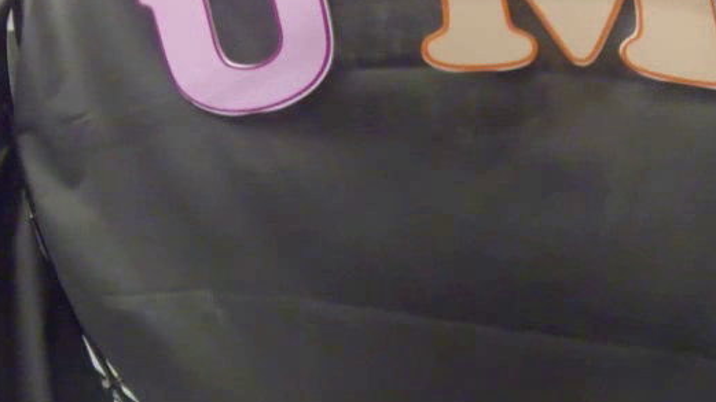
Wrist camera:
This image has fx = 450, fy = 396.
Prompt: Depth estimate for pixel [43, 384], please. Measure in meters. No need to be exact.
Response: 0.60

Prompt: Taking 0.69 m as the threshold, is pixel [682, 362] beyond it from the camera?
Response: no

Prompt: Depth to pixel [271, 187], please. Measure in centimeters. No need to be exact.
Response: 54

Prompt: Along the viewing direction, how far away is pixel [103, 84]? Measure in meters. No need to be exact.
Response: 0.57

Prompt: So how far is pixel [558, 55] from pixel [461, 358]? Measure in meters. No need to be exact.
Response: 0.44

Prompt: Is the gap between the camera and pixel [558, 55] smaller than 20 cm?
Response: no

